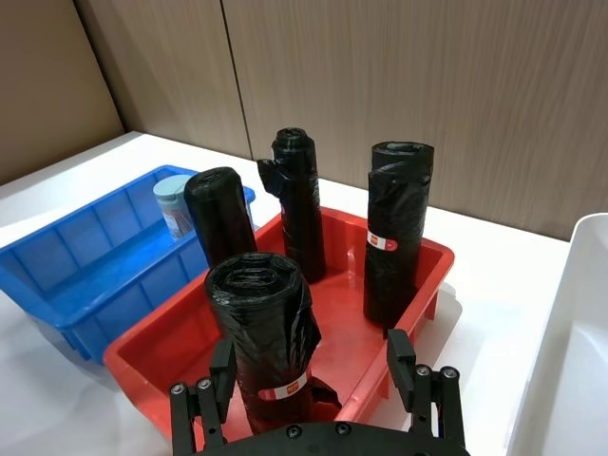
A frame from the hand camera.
the red tray seen at <337, 328> range from camera - 35.1 cm
depth at the spot at <184, 342> - 31.9 cm
depth order the spot at <382, 167> vs the spot at <330, 332> - farther - the spot at <330, 332>
estimated depth of the spot at <515, 67> - 36.3 cm
the spot at <179, 333> rearward offset from the spot at <273, 332> - 13.4 cm
